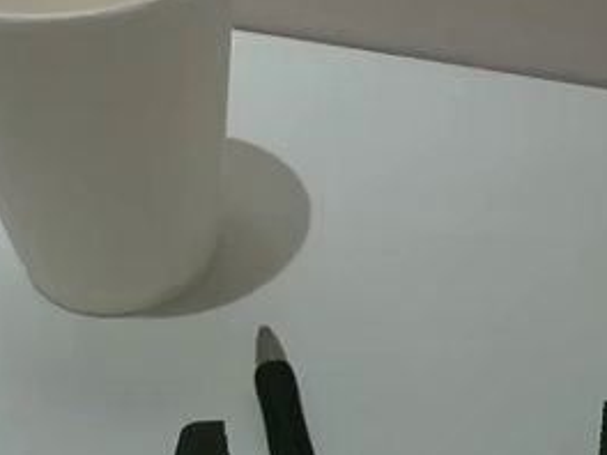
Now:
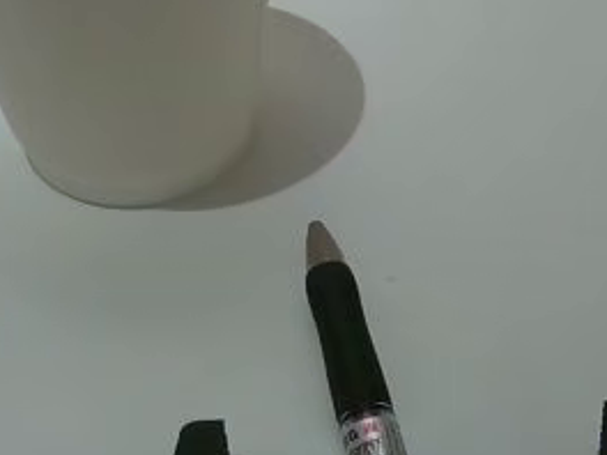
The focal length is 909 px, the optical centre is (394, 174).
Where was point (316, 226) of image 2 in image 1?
[264, 330]
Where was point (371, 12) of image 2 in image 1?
[318, 140]
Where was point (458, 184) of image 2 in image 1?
[385, 290]
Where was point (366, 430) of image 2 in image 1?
out of view
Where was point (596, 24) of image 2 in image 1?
[508, 146]
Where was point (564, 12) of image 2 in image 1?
[482, 136]
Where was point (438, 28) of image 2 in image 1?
[374, 153]
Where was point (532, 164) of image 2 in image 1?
[447, 271]
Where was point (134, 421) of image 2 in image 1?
out of view
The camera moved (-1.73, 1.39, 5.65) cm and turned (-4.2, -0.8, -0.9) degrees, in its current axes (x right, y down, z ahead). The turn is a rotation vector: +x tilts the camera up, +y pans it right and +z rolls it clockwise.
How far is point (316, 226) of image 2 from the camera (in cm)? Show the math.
Same point in image 1: (264, 330)
Lens distortion: small
With the camera's turn undone = (264, 330) rotated by (4.2, 0.8, 0.9) degrees = (276, 260)
Disparity in x = 276 − 316 = -40 px
Pixels from centre = 276 − 394 = -118 px
Depth = (focal length × move right − pixels from centre × move ahead) / disparity = (909 × (-1.73) − (-118) × 5.65) / (-40) = (-1572.57 − (-666.7)) / (-40) = -905.87 / (-40) = 22.6 cm
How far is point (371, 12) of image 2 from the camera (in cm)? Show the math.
Same point in image 1: (318, 140)
Lens distortion: small
With the camera's turn undone = (318, 140) rotated by (4.2, 0.8, 0.9) degrees = (331, 72)
Disparity in y = 72 − 12 = 60 px
Pixels from centre = 72 − 174 = -102 px
Depth = (focal length × move down − pixels from centre × move ahead) / disparity = (909 × 1.39 − (-102) × 5.65) / 60 = (1263.51 − (-576.3)) / 60 = 1839.81 / 60 = 30.7 cm
